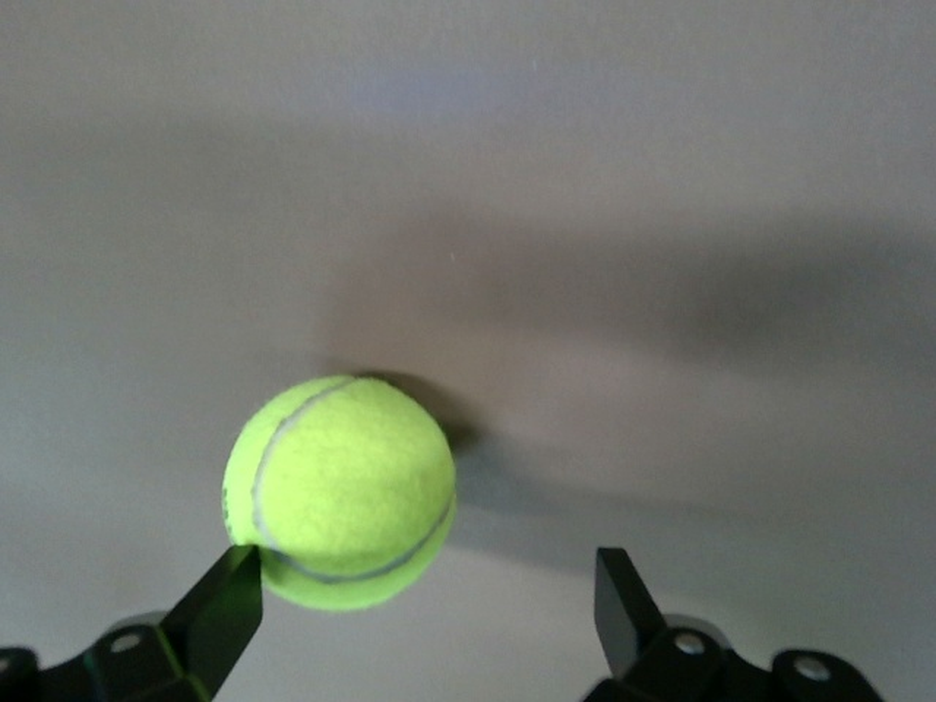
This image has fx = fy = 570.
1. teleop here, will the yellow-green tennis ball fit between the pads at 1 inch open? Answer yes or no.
No
